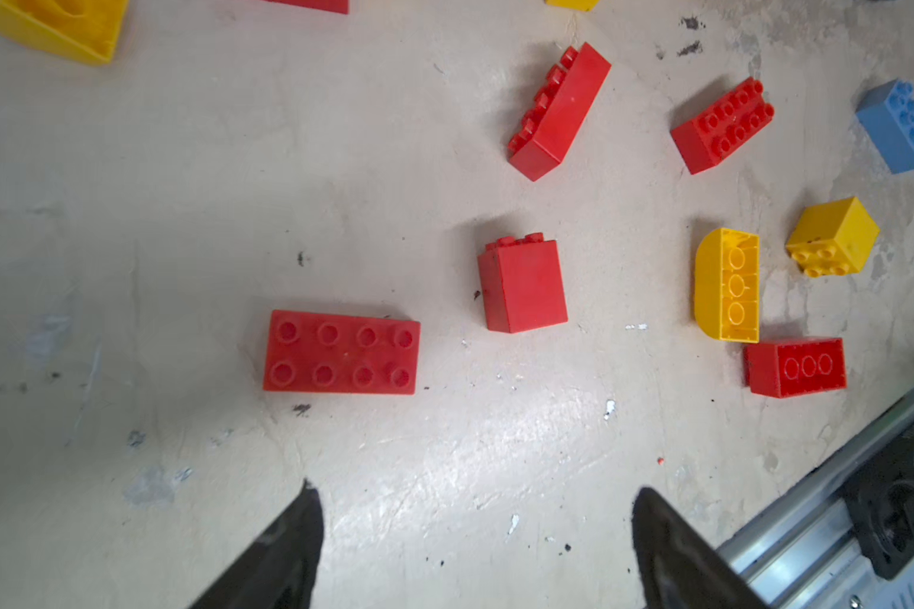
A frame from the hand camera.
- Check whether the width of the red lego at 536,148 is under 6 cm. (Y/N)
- Y
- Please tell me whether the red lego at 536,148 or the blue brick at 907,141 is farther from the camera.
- the blue brick
